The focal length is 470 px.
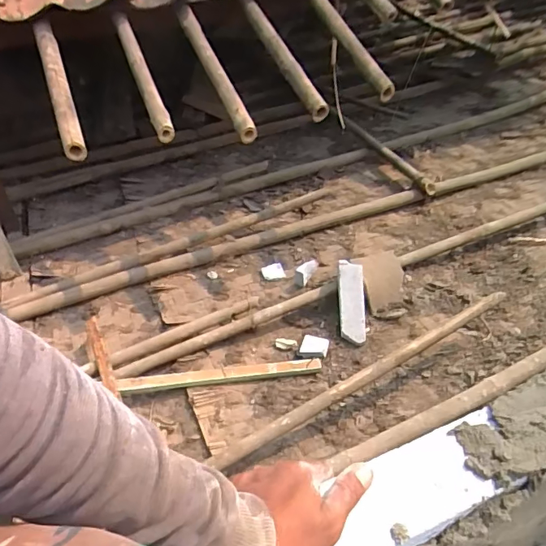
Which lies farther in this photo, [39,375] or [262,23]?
[262,23]

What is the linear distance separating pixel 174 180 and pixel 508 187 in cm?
151.3

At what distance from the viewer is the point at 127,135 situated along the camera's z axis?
2.552 meters

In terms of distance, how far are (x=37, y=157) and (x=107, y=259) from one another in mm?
993

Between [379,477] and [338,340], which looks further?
[338,340]

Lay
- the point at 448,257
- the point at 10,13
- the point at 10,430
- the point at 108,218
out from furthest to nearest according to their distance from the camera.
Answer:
the point at 108,218 > the point at 448,257 > the point at 10,13 > the point at 10,430

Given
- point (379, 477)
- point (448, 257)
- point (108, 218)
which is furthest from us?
point (108, 218)

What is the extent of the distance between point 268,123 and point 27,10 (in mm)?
1464

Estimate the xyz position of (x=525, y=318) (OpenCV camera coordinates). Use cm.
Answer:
(79.6, 14.2, 148.8)

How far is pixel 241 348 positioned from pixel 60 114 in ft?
2.746

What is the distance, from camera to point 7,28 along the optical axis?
55.41 inches

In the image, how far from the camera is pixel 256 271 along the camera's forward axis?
172.3cm

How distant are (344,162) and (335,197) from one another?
306mm

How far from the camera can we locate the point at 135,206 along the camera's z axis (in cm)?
205.6

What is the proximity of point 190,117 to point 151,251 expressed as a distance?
1137 mm

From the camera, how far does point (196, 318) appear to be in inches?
59.19

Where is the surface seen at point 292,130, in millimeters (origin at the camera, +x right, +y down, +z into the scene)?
(103, -768, 2541)

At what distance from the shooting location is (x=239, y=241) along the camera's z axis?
1.797 meters

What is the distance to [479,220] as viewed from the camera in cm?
195.0

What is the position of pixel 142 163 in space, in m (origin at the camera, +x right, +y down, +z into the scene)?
(-0.639, -0.536, 2.313)

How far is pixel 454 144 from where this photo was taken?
2375 mm

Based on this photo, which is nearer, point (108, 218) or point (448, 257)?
point (448, 257)

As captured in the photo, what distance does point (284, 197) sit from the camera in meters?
2.089
